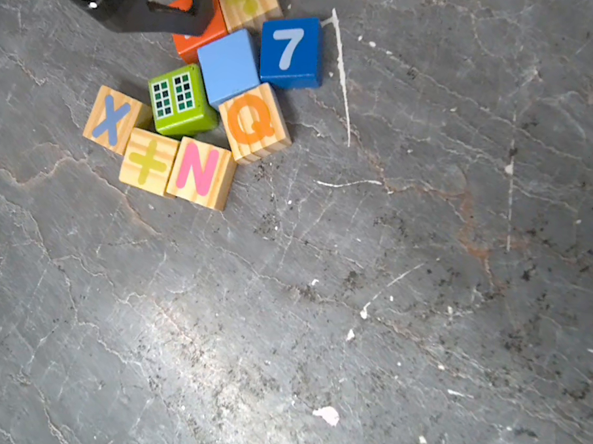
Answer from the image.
The true width of the green block is 0.030 m.
The true width of the blue cube near x=291, y=69 is 0.031 m.
The green block is at a depth of 0.228 m.
